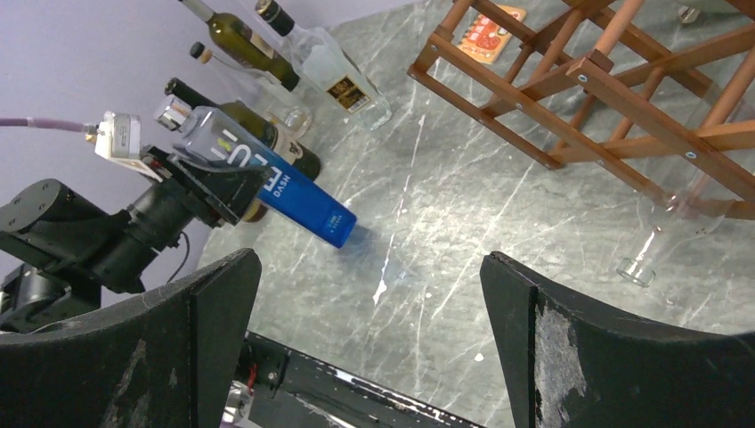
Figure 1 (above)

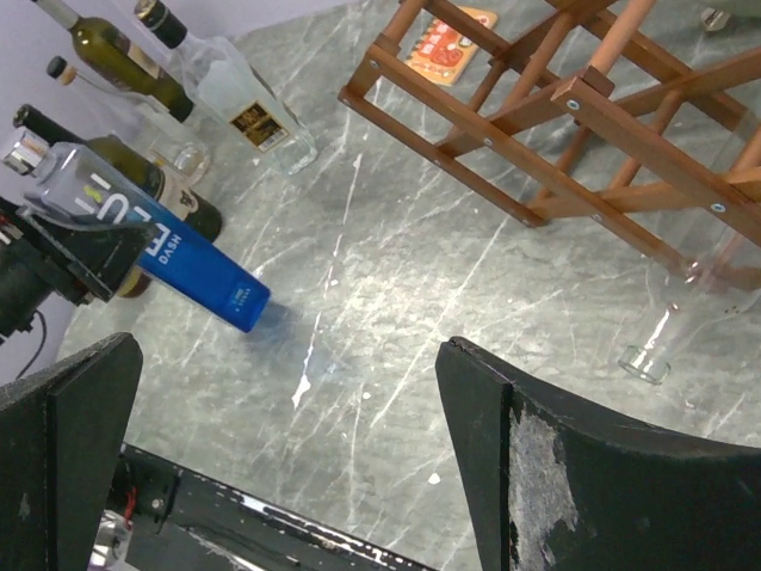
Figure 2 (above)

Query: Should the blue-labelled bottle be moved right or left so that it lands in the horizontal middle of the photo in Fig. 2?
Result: right
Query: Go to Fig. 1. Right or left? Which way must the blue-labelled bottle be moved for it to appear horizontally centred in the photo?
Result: right
